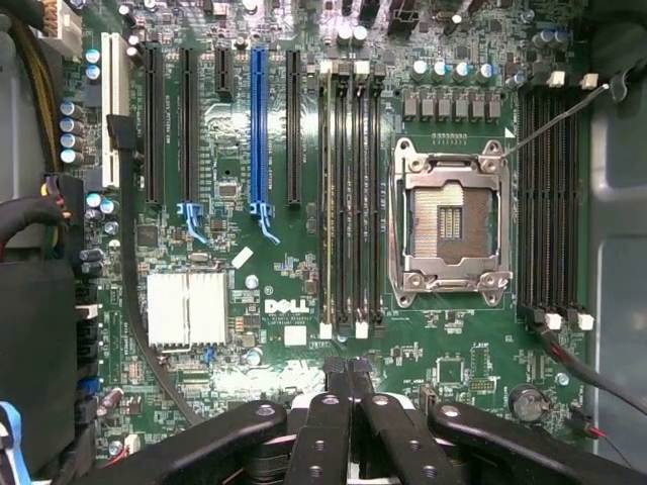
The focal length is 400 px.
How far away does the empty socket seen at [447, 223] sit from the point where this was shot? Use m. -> It's about 0.243 m away.
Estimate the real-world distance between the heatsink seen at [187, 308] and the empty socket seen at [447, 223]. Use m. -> My estimate is 0.163 m.
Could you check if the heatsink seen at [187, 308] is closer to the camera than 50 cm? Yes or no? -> Yes.
